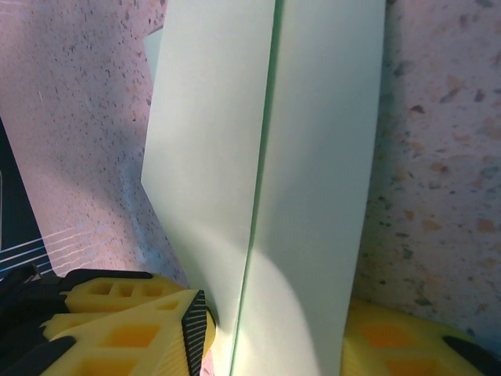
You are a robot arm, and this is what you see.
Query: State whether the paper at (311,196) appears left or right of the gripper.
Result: right
